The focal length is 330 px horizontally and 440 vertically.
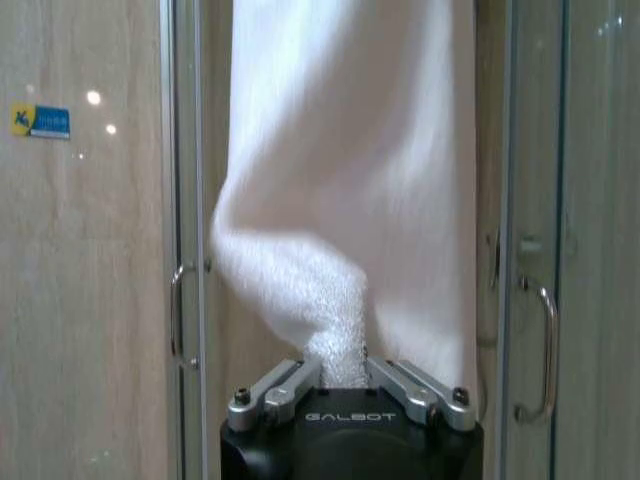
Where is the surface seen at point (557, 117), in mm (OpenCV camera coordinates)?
(281, -113, 390)

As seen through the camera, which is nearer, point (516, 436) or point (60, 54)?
point (516, 436)

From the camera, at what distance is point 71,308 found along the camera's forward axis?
88.9 centimetres

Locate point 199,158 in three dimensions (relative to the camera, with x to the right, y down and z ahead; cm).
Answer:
(-23.1, -11.7, 60.2)

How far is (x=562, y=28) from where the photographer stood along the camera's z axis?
0.39m

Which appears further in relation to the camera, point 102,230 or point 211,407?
point 102,230

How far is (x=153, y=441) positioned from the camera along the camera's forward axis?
3.225ft

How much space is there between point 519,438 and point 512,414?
0.03 metres

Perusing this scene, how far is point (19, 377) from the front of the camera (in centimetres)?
84.6

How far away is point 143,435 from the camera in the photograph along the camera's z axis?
97.2cm

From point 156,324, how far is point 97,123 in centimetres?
46.0

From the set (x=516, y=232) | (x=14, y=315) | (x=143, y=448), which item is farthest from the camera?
(x=143, y=448)

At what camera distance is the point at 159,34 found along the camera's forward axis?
0.96 metres

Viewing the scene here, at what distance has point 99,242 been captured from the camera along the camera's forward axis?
91.3 centimetres

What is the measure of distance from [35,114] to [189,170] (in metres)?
0.56

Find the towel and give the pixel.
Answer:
[340, 201]

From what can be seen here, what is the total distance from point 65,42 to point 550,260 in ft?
3.82

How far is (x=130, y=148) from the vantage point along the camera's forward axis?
3.084 ft
